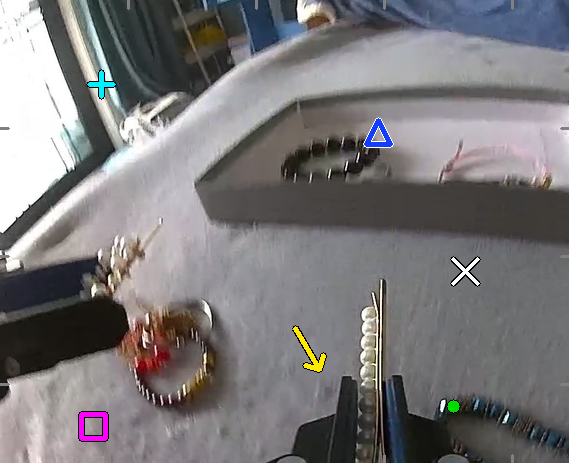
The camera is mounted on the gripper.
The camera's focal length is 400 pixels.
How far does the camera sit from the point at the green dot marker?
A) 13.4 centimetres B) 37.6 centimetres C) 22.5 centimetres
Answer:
A) 13.4 centimetres
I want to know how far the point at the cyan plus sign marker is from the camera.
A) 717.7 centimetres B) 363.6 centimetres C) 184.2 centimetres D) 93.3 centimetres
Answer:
C) 184.2 centimetres
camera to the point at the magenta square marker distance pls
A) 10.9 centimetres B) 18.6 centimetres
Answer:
B) 18.6 centimetres
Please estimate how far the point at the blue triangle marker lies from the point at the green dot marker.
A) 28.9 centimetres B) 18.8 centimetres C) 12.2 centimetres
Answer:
A) 28.9 centimetres
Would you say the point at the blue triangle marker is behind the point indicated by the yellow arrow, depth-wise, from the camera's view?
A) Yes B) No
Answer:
A) Yes
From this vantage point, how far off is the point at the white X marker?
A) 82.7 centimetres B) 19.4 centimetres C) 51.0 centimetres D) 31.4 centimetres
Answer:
B) 19.4 centimetres
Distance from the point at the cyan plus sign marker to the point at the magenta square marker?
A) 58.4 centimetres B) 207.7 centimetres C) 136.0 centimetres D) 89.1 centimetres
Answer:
B) 207.7 centimetres
